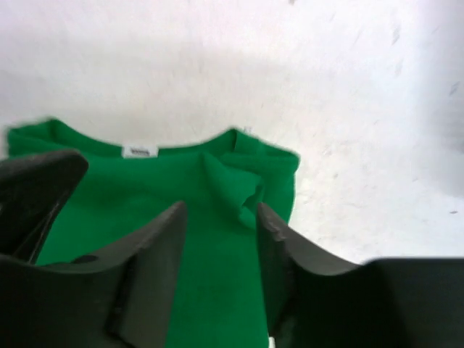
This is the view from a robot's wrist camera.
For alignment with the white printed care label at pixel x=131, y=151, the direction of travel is left.
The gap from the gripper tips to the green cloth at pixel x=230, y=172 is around 81 mm.
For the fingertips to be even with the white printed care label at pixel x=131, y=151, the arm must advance 101 mm.
